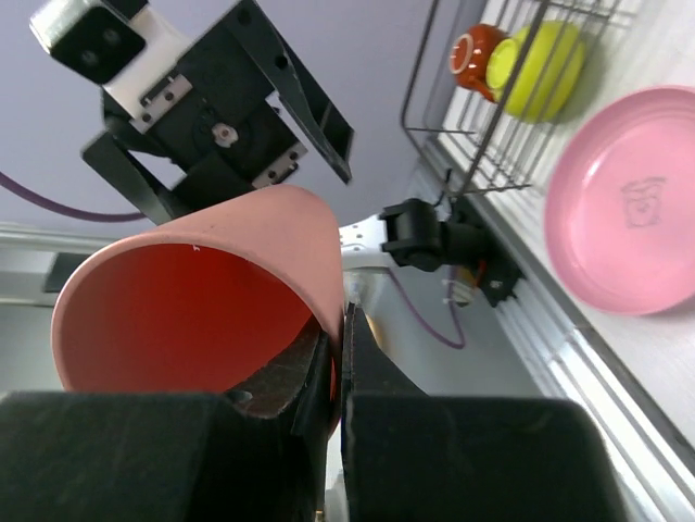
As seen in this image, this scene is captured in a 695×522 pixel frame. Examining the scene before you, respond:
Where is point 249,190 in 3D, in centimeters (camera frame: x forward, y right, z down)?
(29.1, -7.3, -4.6)

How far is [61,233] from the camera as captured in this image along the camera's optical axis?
0.770 metres

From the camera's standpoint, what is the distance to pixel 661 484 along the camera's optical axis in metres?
0.349

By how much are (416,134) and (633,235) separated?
1.666 feet

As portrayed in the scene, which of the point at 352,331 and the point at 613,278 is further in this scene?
the point at 613,278

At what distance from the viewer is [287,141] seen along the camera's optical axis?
294 mm

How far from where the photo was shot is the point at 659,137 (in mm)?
371

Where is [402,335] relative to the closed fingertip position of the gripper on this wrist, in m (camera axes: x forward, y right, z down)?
(0.724, 0.100, 0.138)

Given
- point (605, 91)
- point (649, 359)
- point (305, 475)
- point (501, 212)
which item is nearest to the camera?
point (305, 475)

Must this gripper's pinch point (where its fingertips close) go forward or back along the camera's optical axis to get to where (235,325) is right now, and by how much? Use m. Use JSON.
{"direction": "forward", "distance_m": 0.039}

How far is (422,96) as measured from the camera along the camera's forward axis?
774mm

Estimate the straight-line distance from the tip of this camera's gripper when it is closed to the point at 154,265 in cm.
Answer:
6.8

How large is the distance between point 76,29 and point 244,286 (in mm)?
166

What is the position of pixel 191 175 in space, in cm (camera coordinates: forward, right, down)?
(28.1, -10.8, -5.5)

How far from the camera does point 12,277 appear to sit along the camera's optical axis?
2404 mm

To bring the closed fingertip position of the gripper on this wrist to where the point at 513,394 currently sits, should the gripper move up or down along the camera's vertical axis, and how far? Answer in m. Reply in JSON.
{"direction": "down", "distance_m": 0.151}

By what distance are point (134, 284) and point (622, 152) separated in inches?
17.15

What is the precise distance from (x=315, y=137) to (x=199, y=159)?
10.4cm

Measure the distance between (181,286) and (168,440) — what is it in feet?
0.494

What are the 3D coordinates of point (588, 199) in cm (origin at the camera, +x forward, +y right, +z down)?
(43.9, 24.0, -6.1)

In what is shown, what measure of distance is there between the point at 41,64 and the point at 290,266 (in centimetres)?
74.2

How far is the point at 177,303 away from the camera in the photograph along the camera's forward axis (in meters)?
0.168

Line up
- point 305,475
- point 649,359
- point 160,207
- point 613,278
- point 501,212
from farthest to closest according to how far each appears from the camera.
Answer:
point 501,212
point 613,278
point 649,359
point 160,207
point 305,475

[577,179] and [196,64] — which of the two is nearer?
[196,64]

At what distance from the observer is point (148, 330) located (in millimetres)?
154

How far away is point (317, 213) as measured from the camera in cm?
20.0

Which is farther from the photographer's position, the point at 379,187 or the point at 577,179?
the point at 379,187
